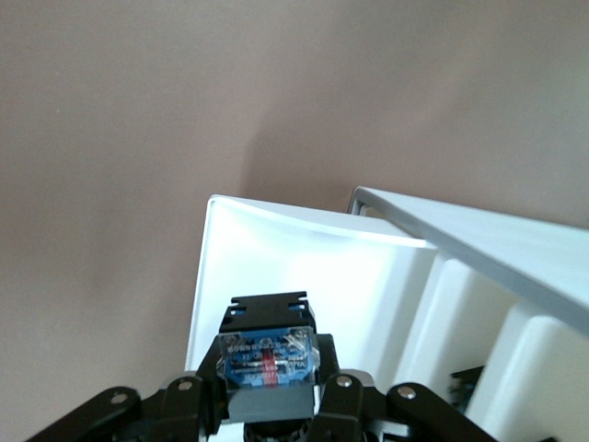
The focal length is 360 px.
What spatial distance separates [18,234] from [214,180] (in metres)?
0.179

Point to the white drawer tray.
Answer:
[305, 266]

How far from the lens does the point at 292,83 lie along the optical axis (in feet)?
1.058

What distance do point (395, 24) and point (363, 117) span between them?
0.086 meters

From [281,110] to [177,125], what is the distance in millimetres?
94

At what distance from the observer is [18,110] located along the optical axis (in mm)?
287

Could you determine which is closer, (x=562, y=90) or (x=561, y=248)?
(x=561, y=248)

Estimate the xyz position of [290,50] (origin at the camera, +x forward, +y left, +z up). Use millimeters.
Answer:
(313, 6, 152)

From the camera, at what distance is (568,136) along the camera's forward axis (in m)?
0.400

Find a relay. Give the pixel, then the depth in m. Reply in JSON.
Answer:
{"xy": [266, 356], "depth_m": 0.127}

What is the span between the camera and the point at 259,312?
0.463 ft

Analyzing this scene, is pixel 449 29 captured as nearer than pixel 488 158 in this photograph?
Yes

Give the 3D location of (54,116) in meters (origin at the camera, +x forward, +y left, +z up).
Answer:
(0.293, 0.201, 0.088)

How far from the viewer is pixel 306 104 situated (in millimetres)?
331

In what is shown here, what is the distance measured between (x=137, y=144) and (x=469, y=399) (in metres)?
0.341

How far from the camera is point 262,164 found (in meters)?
0.341

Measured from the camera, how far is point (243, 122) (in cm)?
32.5

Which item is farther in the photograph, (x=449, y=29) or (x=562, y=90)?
(x=562, y=90)

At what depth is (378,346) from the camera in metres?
0.355
